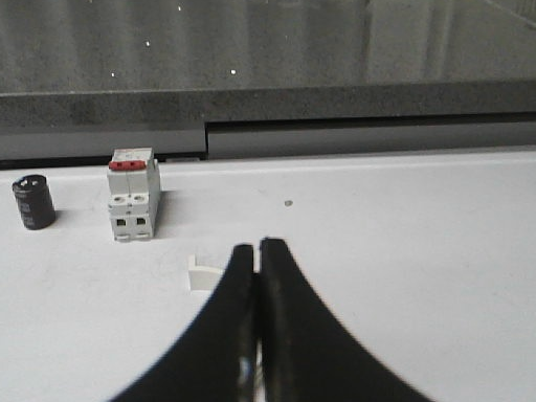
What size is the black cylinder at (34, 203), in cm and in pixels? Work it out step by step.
Physical size ~ 5.3 cm
Edges: (26, 176), (42, 228)
Size in the image = sqrt((42 - 26)**2 + (228 - 176)**2) = 54 px
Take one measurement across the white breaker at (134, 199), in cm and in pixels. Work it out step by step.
Physical size ~ 8.4 cm
Edges: (133, 149), (135, 239)
Size in the image = sqrt((135 - 133)**2 + (239 - 149)**2) = 90 px
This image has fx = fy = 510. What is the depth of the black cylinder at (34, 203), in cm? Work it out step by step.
Depth = focal length * physical size / size in the image = 510 * 5.3 / 54 = 50.1 cm
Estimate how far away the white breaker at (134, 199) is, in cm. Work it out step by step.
Depth = focal length * physical size / size in the image = 510 * 8.4 / 90 = 47.6 cm
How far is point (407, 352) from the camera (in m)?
0.370
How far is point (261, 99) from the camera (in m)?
0.551
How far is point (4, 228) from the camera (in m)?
0.497
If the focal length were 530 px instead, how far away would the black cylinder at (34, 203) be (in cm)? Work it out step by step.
Depth = focal length * physical size / size in the image = 530 * 5.3 / 54 = 52.0 cm
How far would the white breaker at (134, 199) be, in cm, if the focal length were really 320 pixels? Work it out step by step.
Depth = focal length * physical size / size in the image = 320 * 8.4 / 90 = 29.9 cm
